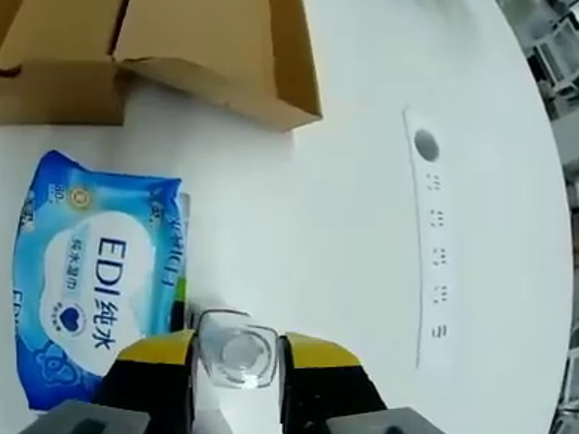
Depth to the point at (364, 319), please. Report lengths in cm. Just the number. 27.9
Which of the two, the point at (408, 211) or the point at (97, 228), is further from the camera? point at (408, 211)
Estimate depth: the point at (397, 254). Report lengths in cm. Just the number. 30.5
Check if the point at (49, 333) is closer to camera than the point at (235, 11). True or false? True.
